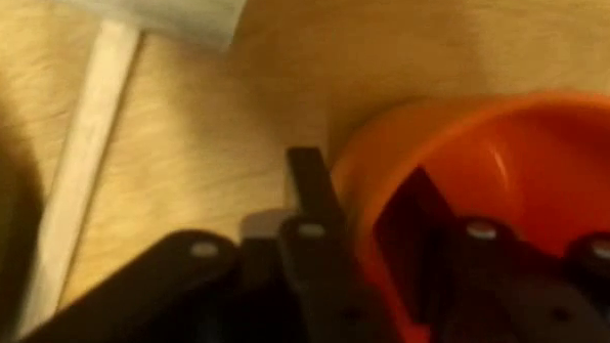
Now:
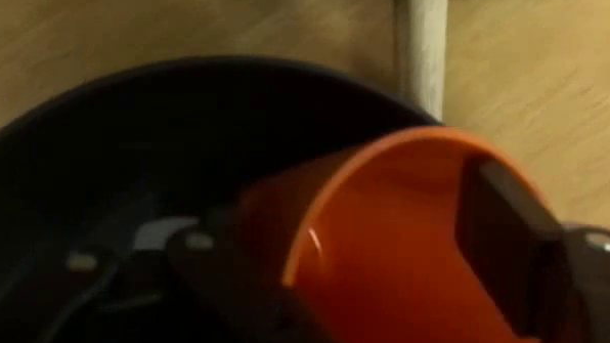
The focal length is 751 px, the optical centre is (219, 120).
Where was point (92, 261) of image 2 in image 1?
on the gripper
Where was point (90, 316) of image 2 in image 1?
on the gripper
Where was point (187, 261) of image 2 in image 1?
on the gripper
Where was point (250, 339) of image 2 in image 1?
on the gripper
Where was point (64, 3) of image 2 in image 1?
out of view
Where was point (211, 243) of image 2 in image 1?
on the gripper
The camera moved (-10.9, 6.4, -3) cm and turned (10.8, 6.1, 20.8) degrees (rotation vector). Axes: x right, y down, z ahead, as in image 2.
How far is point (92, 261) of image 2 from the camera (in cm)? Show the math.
Match in image 1: it moves with the camera, so can't triangulate
Depth ≈ 11.6 cm
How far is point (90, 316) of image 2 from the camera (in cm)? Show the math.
Match in image 1: it moves with the camera, so can't triangulate
Depth ≈ 10.7 cm
